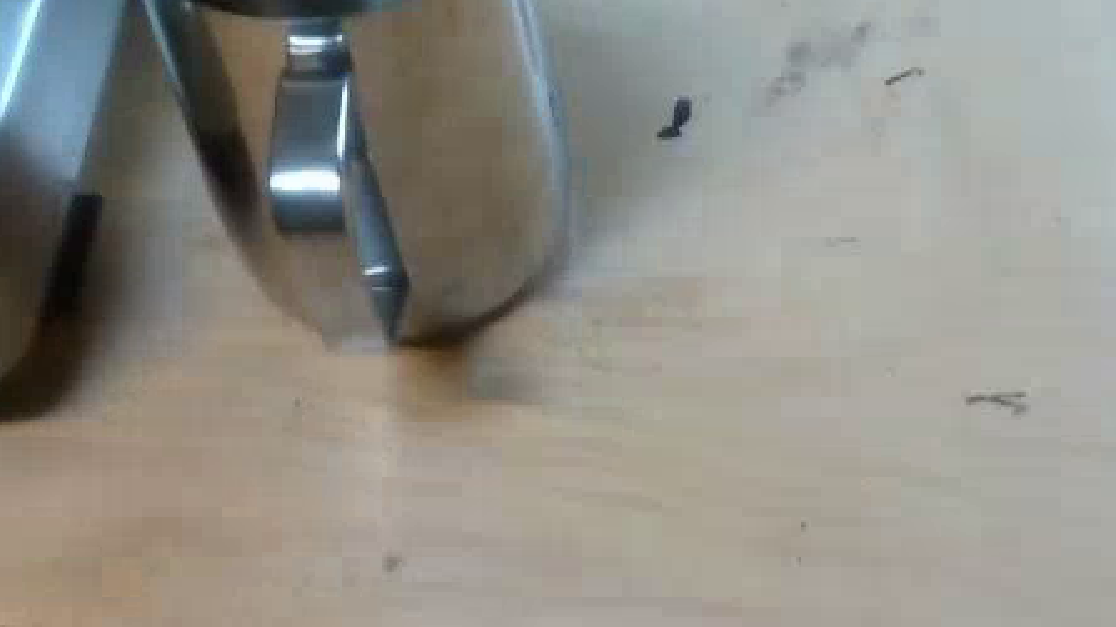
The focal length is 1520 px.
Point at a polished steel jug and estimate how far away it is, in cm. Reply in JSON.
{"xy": [345, 21], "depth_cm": 26.4}
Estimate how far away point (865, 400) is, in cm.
32.6
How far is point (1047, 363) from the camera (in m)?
0.328
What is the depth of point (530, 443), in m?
0.326
